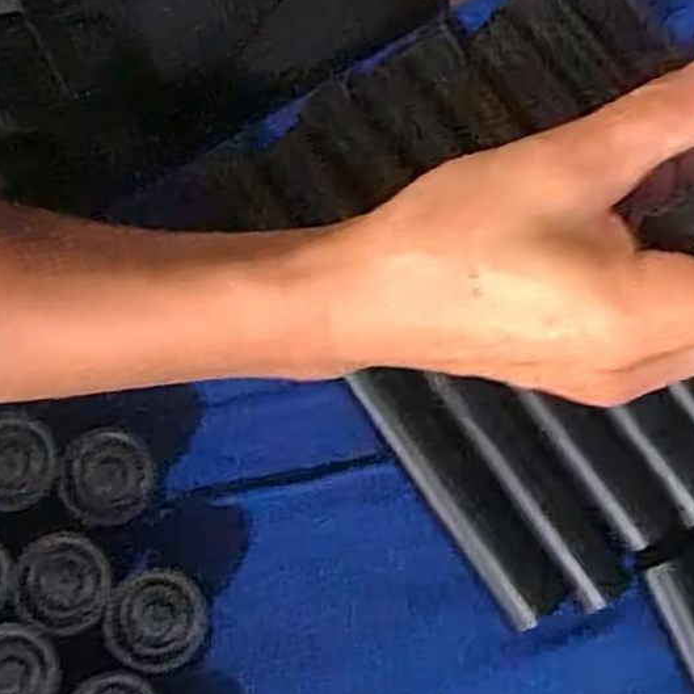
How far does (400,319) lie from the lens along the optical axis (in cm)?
24.1

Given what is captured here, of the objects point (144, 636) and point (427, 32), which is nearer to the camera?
point (144, 636)

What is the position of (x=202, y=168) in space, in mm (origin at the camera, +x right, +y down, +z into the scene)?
(-72, -88, 407)

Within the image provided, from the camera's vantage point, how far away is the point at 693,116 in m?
0.229

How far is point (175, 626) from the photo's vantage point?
0.286 metres

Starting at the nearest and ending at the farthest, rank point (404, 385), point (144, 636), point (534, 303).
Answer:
point (534, 303), point (144, 636), point (404, 385)

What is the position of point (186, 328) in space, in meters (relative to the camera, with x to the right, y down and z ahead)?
(-0.051, -0.006, 0.256)

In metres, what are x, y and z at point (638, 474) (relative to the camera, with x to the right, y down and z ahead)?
(0.112, 0.050, 0.323)

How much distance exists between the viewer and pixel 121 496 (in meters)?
0.294

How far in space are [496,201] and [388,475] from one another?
153 millimetres

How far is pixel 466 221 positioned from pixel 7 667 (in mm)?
215

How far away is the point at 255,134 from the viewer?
1.351ft

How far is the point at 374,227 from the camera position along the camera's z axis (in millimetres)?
245

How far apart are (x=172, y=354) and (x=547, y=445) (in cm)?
15.2

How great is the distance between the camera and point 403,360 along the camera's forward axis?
0.257 metres

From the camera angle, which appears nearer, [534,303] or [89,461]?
[534,303]

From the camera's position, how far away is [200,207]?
0.404m

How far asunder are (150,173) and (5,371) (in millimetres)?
148

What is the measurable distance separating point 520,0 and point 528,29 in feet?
0.045

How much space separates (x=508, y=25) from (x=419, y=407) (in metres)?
0.169

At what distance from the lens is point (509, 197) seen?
22.7 cm

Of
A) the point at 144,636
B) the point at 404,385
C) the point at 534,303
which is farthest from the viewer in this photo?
the point at 404,385

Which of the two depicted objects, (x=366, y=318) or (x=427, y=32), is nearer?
(x=366, y=318)
